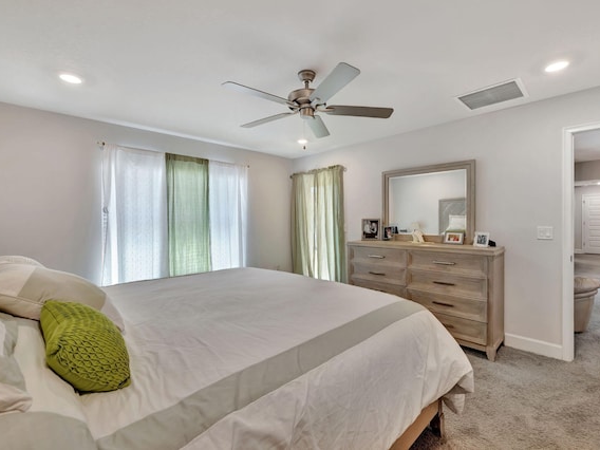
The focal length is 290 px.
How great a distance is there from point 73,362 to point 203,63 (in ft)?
6.38

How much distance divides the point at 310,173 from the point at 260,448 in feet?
13.7

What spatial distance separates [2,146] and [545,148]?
16.5ft

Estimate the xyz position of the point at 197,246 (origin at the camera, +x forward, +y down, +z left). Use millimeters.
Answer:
(3889, 292, 1373)

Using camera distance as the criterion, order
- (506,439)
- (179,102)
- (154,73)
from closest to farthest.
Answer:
1. (506,439)
2. (154,73)
3. (179,102)

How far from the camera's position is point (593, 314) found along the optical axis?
11.2 ft

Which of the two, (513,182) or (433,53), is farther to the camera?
(513,182)

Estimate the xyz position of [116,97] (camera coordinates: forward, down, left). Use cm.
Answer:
(263, -114, 163)

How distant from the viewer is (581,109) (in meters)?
2.37

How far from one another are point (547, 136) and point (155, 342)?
3427 mm

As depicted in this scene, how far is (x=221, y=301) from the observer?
186 centimetres

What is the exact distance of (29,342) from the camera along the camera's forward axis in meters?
0.97

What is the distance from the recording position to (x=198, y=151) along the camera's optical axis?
4021 millimetres

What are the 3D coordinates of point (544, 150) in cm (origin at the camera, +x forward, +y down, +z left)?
(256, -69, -226)

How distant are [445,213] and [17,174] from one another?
14.4 feet

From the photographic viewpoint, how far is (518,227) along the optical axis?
2.73 metres

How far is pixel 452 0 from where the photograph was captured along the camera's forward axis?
1.42 meters

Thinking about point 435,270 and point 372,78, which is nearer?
point 372,78

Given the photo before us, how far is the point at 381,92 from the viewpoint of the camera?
2444 millimetres

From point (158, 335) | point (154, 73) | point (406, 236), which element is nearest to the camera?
point (158, 335)

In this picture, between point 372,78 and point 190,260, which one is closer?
point 372,78

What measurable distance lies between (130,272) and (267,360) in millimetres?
2985

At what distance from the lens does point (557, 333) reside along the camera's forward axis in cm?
250
